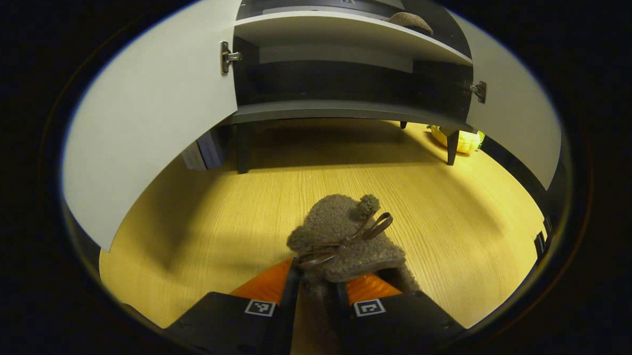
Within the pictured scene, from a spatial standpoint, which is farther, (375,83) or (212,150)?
(375,83)

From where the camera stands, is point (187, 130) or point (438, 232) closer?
point (187, 130)

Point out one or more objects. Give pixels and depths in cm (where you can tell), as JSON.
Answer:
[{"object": "brown fuzzy slipper", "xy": [347, 243], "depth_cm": 11.7}, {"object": "shelf", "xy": [382, 33]}, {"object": "wooden floor", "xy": [241, 211], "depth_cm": 21.8}]

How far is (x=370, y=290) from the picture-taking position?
0.259 feet

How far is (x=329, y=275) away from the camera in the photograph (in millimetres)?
95

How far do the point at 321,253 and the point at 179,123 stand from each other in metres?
0.167

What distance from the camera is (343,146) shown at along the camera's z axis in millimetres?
379

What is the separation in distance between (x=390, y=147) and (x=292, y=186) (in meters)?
0.269

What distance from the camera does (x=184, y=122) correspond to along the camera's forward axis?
0.106 meters

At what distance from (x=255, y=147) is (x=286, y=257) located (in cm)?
30.5

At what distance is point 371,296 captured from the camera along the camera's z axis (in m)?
0.072

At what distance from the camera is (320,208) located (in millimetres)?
172

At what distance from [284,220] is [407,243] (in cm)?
15.8

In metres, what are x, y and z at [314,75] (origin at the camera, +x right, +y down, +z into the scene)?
(-0.003, -0.327, 0.398)

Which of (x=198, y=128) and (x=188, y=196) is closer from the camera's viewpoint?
(x=198, y=128)

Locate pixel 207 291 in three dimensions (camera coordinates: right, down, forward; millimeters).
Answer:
(-118, 139, 113)

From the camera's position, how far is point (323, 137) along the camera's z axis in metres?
0.423

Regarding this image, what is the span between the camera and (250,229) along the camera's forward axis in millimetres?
193
